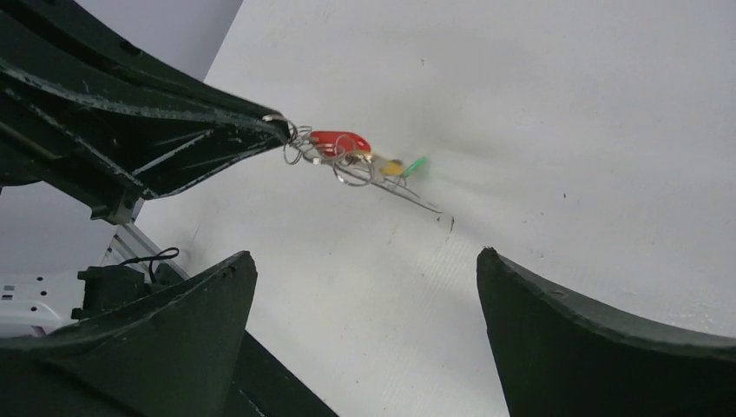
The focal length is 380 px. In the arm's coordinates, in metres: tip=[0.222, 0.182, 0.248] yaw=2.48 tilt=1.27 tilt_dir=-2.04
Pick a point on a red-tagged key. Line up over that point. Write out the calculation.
Red-tagged key: pixel (328, 145)
Going straight down, the gripper lands at: (505, 304)
Error right in the picture ≈ -0.036 m
Error up in the picture ≈ 0.069 m
Picture right, in the arm's axes = (cos(yaw), sin(yaw)) = (cos(2.48), sin(2.48)) = (-0.789, 0.614)
Picture up, in the arm's axes = (-sin(yaw), cos(yaw)) = (-0.614, -0.789)
Move = error right * picture right + error up * picture up = -0.036 * (-0.789, 0.614) + 0.069 * (-0.614, -0.789) = (-0.014, -0.077) m
Goal = tip + move = (0.222, 0.182) + (-0.014, -0.077) = (0.208, 0.105) m
Distance to move = sqrt((-0.014)^2 + (-0.077)^2) = 0.078 m
Already lined up (within 0.02 m)? 0.078 >= 0.02, so no
